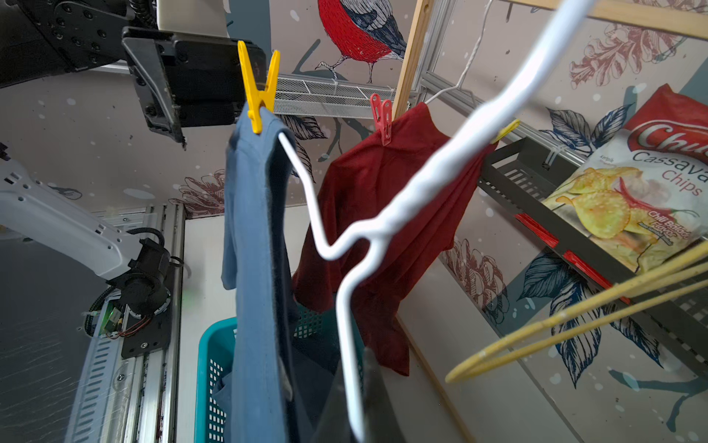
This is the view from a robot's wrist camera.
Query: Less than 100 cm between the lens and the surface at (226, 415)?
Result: Yes.
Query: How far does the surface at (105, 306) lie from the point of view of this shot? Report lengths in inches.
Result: 20.0 in from the camera.
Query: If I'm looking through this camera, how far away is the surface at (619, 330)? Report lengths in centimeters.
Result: 48.4 cm from the camera.
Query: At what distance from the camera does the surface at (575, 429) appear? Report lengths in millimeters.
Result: Looks like 552 mm.
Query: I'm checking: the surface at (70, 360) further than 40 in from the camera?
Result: No.
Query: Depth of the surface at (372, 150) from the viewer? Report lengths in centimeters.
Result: 30.6 cm from the camera.
